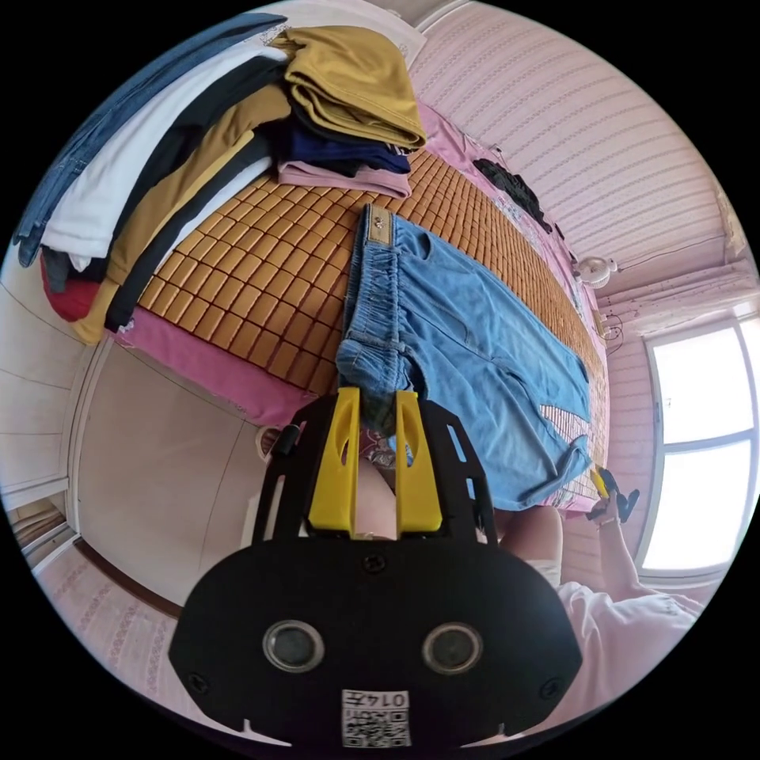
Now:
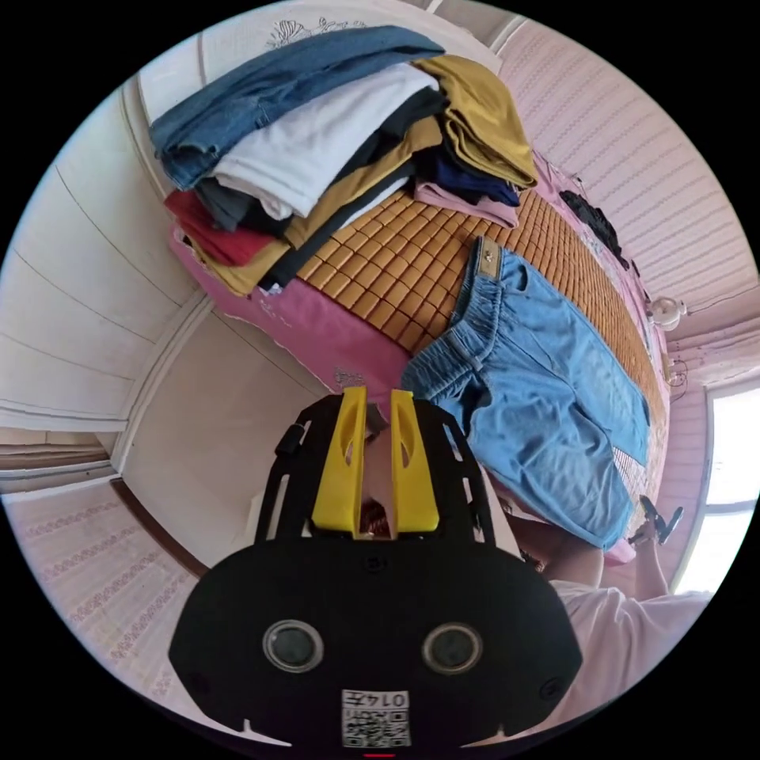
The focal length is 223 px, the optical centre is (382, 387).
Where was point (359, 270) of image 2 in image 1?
[203, 282]
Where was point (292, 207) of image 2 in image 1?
[87, 256]
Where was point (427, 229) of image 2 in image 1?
[291, 214]
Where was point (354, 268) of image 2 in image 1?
[197, 281]
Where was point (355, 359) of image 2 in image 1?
[214, 386]
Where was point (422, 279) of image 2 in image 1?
[278, 274]
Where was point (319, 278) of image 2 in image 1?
[162, 303]
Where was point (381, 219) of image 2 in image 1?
[234, 215]
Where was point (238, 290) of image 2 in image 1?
[90, 340]
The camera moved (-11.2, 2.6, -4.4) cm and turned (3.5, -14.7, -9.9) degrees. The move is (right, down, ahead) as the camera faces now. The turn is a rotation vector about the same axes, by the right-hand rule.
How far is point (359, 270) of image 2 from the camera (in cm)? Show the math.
Match in image 1: (203, 282)
Lens distortion: too large to triangulate
Estimated depth ≈ 32.4 cm
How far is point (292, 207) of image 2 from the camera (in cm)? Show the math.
Match in image 1: (87, 256)
Lens distortion: too large to triangulate
Estimated depth ≈ 15.3 cm
